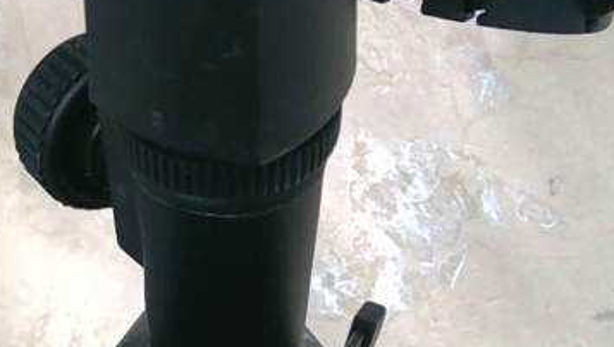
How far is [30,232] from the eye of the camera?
0.45 m

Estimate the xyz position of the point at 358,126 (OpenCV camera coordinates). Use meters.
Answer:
(0.029, -0.028, 0.444)

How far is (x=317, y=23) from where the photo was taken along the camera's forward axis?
6.2 cm

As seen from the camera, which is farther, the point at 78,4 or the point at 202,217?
the point at 78,4

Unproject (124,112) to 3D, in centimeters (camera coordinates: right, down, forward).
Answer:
(-1.6, -0.5, 6.5)

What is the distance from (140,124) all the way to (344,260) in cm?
35.7

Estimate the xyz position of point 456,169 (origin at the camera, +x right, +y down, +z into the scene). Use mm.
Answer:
(82, -2, 425)

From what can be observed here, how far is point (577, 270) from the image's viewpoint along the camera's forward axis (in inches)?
15.61

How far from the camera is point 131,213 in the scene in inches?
3.01

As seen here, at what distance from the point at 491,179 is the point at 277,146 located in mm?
370

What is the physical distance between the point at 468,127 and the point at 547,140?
4.2 cm

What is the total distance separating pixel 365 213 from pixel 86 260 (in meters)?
0.17

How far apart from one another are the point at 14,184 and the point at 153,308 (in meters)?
0.42

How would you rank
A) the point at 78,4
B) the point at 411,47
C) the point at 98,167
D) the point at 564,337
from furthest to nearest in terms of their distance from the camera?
the point at 78,4
the point at 411,47
the point at 564,337
the point at 98,167

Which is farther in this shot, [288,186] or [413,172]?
[413,172]

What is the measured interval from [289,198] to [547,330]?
1.150 ft

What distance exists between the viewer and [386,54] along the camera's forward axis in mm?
458

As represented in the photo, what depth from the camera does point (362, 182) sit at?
0.43 meters

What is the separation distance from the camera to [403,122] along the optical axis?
440 mm

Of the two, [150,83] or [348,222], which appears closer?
[150,83]

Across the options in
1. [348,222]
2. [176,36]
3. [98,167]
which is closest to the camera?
[176,36]

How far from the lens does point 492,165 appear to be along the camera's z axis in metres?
0.42

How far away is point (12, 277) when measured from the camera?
0.44m
